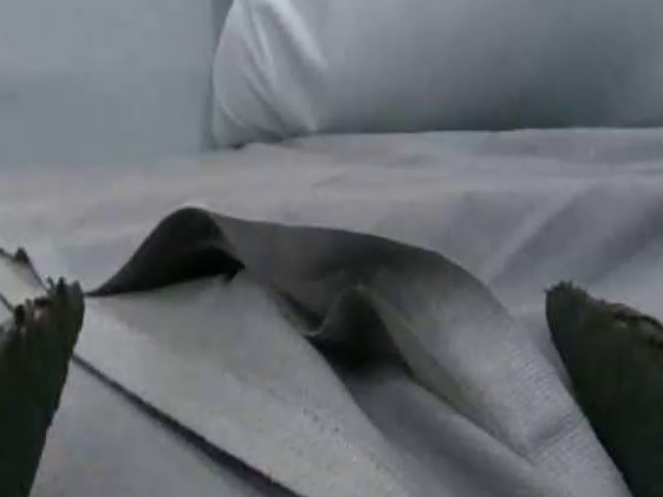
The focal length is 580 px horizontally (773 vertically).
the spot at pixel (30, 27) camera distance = 77.7 centimetres
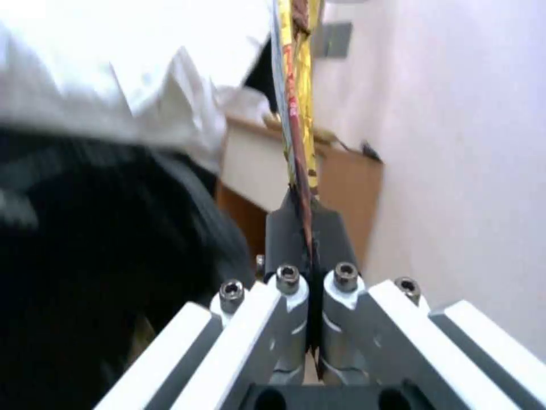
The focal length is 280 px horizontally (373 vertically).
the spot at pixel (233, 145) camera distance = 88.3 centimetres
